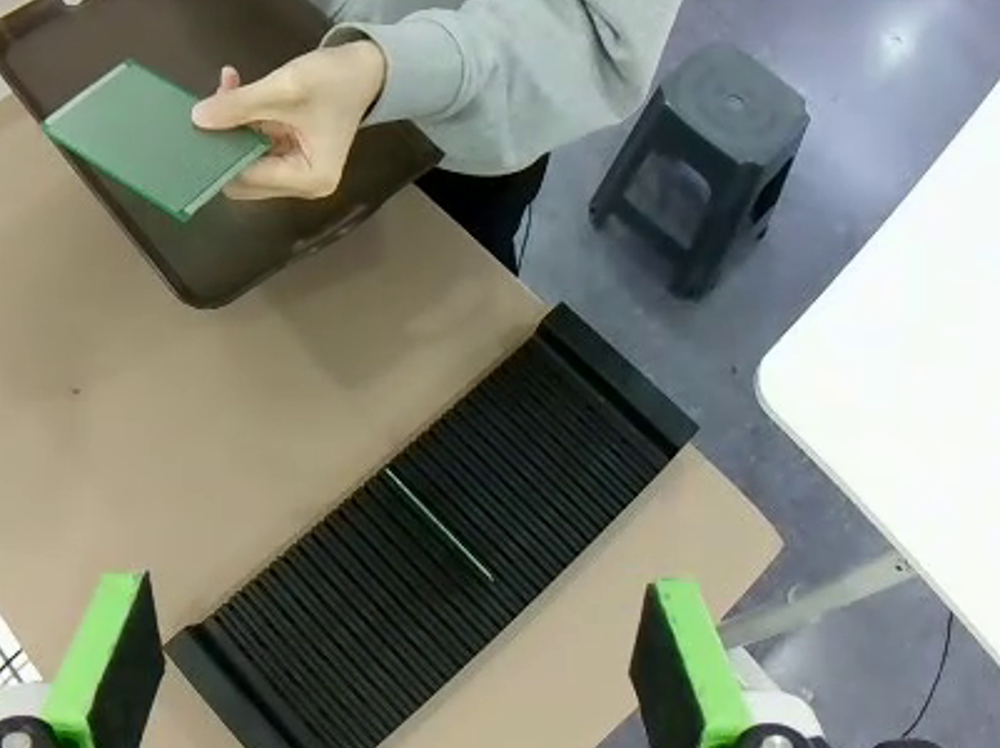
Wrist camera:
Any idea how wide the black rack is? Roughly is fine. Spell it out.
Eighteen centimetres
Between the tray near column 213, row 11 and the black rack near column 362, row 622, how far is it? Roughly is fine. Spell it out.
Sixty centimetres
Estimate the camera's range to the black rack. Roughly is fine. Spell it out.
Seventy-four centimetres
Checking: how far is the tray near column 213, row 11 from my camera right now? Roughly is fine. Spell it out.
Eighty-three centimetres
